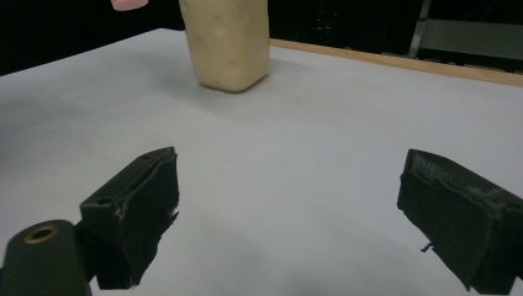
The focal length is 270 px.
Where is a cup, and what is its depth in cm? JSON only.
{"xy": [228, 42], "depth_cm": 29.2}
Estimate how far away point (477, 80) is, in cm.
32.5
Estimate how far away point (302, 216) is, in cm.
18.5
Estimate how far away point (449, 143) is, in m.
0.235
